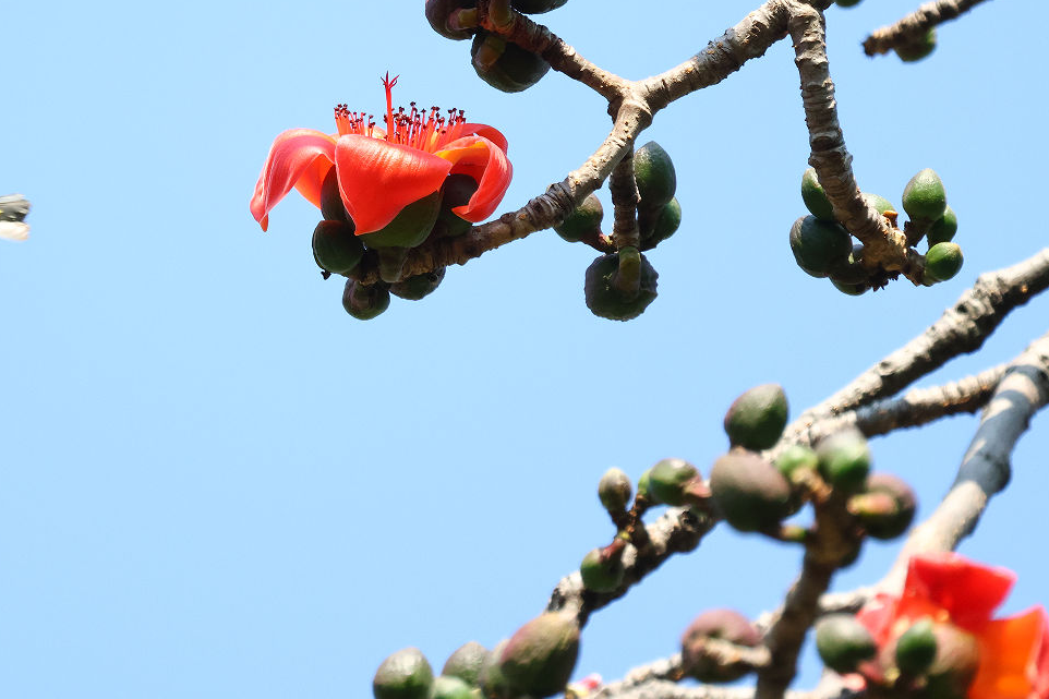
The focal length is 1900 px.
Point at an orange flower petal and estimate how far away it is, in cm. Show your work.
Location: (290, 169)
Opposite edges: (252, 215), (322, 133)
Apparent size = √((322 - 252)² + (215 - 133)²) = 108 px
Actual size ≈ 4.1 cm
Distance = focal length × actual size / apparent size = 1900 × 4.1 / 108 = 72.1 cm
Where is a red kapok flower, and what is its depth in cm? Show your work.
Location: (386, 165)
Opposite edges: (261, 173), (506, 156)
Apparent size = √((506 - 261)² + (173 - 156)²) = 246 px
Actual size ≈ 9.5 cm
Distance = focal length × actual size / apparent size = 1900 × 9.5 / 246 = 73.4 cm
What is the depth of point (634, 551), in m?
0.610
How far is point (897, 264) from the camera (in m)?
0.815
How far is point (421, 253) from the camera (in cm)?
74.2
